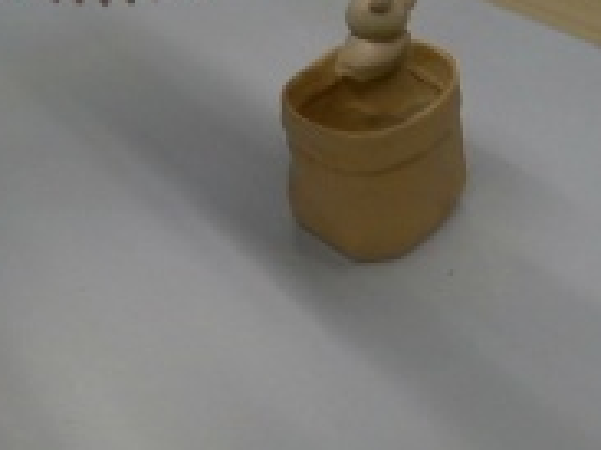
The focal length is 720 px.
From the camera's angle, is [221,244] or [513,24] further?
[513,24]

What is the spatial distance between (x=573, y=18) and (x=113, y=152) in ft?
1.066

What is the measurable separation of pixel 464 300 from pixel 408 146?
0.252 feet

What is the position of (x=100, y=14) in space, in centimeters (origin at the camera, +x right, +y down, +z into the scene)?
(-15.1, -15.8, 52.8)

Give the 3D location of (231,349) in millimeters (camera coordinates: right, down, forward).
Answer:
(-31, 55, 310)

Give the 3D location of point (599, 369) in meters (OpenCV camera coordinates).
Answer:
(0.117, 0.057, 0.293)

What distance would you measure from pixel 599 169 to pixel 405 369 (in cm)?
15.6

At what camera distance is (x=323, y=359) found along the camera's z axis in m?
0.304

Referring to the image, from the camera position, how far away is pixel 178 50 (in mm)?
482

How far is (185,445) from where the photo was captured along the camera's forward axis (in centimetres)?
27.9

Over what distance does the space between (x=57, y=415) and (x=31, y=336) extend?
0.156 ft

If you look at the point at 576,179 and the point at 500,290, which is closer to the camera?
the point at 500,290

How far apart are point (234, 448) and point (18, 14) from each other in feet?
1.350

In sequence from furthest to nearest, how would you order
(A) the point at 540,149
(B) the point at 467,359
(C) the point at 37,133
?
1. (C) the point at 37,133
2. (A) the point at 540,149
3. (B) the point at 467,359

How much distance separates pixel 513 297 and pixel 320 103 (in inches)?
4.79

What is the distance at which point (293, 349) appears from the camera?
30.9cm

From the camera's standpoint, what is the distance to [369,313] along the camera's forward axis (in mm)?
319

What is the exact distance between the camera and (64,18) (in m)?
0.527

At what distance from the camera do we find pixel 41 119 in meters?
0.441

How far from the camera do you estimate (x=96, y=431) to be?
28.6 cm

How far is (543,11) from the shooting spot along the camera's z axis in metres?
0.516

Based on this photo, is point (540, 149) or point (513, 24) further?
point (513, 24)

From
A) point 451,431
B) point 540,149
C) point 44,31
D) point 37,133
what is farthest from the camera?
point 44,31
